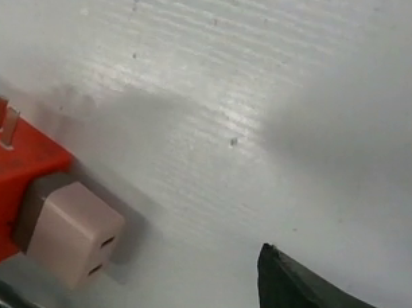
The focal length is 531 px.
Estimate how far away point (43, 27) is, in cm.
26.4
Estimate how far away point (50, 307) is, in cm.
31.6
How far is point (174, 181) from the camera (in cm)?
24.8
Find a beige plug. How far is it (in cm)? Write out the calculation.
Position in the image: (70, 238)
Edge pixels: (25, 195), (107, 262)
Span in pixels = √((107 - 25)² + (262 - 195)²) = 106 px
True span ≈ 5.0 cm
Depth = focal length × true span / span in pixels = 531 × 5.0 / 106 = 25.0 cm
